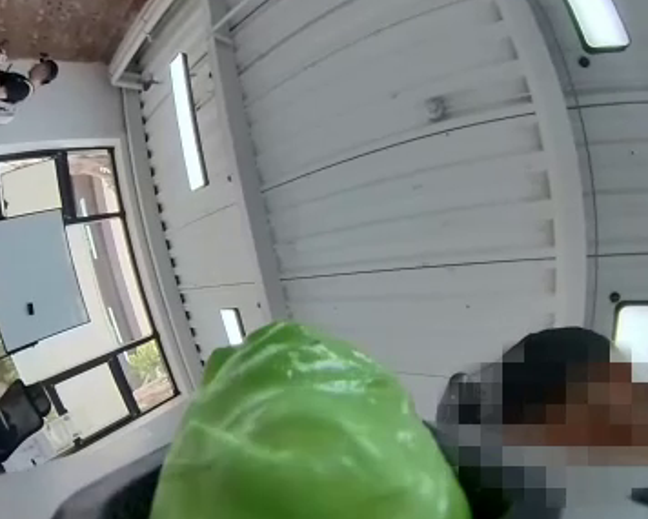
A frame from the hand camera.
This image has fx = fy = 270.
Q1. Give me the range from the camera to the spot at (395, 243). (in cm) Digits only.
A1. 168

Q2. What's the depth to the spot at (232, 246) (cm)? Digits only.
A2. 253

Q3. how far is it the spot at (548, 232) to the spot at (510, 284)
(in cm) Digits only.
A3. 34

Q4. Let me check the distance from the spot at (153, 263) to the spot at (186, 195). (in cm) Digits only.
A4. 102

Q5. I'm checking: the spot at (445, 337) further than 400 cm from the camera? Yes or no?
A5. no

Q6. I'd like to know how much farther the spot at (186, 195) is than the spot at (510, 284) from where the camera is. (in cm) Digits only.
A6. 145

